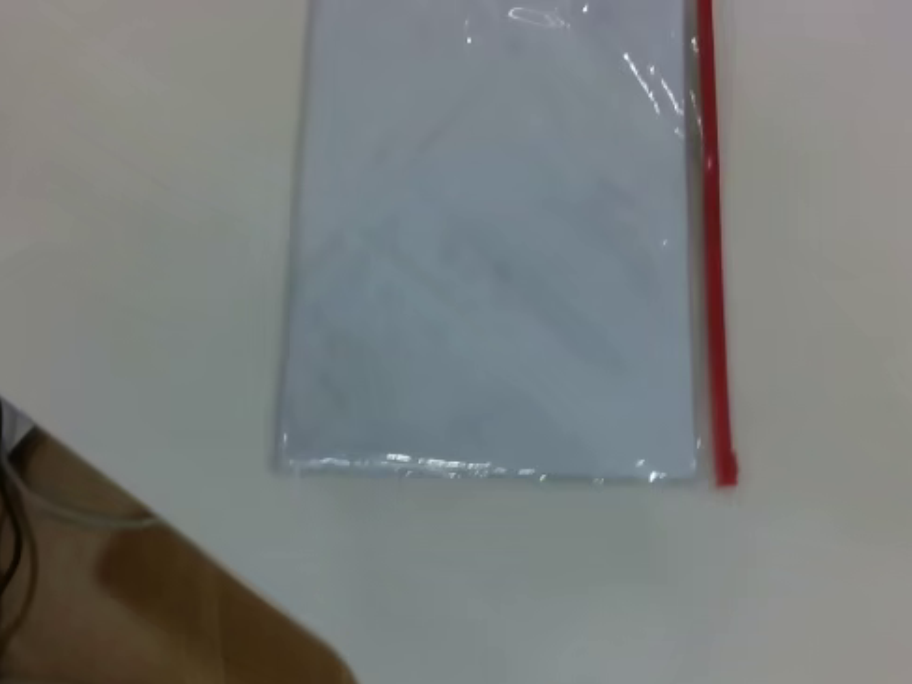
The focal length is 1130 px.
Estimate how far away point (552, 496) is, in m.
0.577
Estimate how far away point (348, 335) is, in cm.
61.0
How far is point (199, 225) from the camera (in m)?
0.635
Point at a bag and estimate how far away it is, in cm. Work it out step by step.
Pixel: (494, 243)
Edges: (290, 242), (718, 242)
Apparent size = 718 − 290 = 428 px
True size ≈ 23.3 cm
Distance from the camera = focal length × true size ÷ apparent size = 1130 × 23.3 ÷ 428 = 61.5 cm
